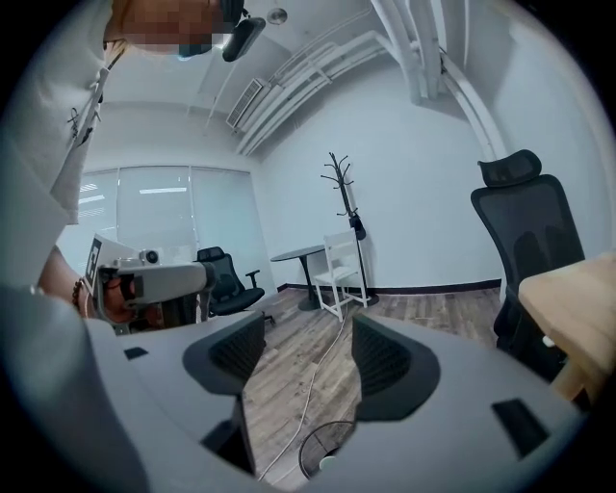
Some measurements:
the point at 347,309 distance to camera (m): 1.50
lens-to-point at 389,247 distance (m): 1.48
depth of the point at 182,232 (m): 1.54
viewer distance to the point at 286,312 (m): 1.76
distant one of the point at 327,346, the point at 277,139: point at 277,139
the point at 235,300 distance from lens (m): 1.19
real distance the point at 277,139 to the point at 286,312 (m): 2.79
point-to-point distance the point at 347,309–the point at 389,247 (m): 0.82
